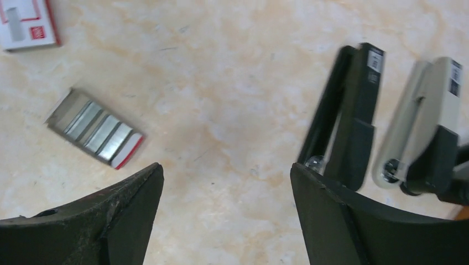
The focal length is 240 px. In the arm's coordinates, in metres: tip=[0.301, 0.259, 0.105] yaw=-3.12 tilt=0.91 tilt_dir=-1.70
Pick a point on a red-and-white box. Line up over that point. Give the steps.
Red-and-white box: pixel (28, 28)
Where the gripper would land: (212, 156)
Offset right in the image ≈ -0.154 m
Offset up in the image ≈ 0.106 m
Image right, in the arm's axes = (cos(yaw), sin(yaw)) = (cos(-3.12), sin(-3.12)) = (-1.000, -0.022)
Image up, in the arm's axes = (-sin(yaw), cos(yaw)) = (0.022, -1.000)
Move = offset right · image right + offset up · image up = -0.154 · (-1.000, -0.022) + 0.106 · (0.022, -1.000) = (0.156, -0.103) m
Target = tip + move = (0.301, 0.259) + (0.156, -0.103) = (0.457, 0.156) m
Distance to move = √(0.156² + (-0.103)²) = 0.187 m
Lined up to begin with (within 0.02 m)? 0.187 ≥ 0.02, so no
